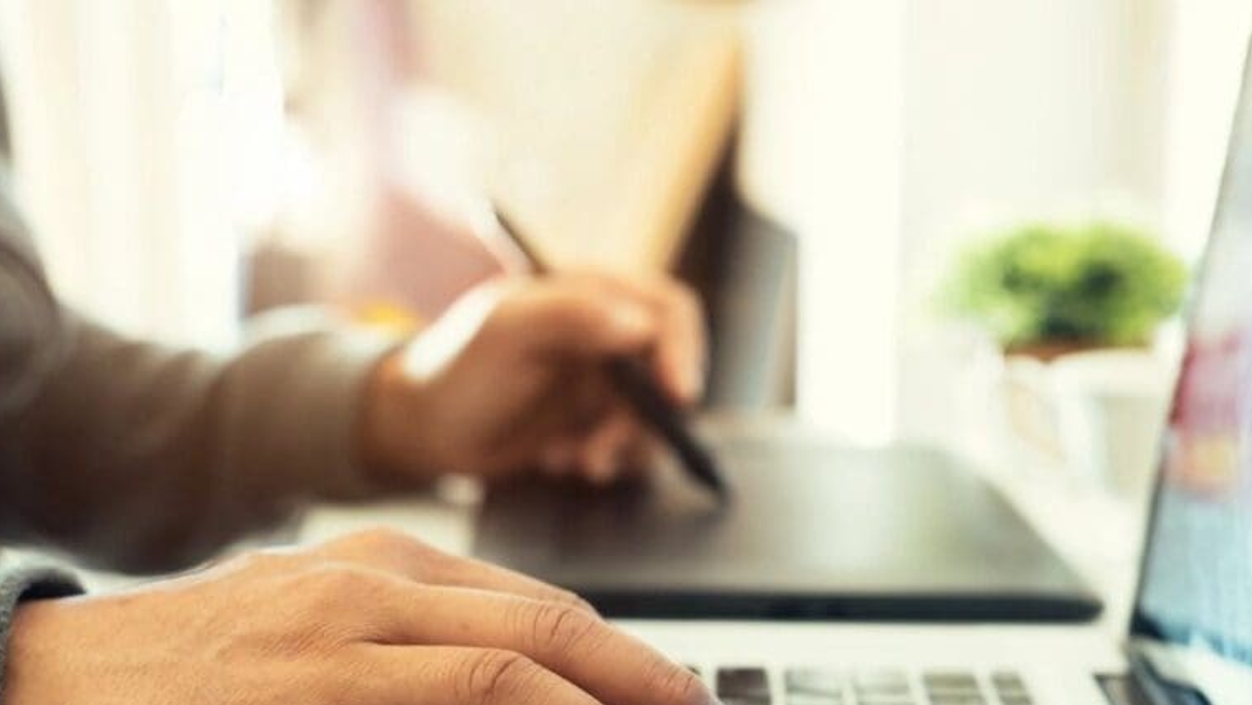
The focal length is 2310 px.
To fit around the stylus pen, the fingers should spread 1.2 centimeters.
The camera sees the dark tablet surface at a depth of 67.4 centimeters.
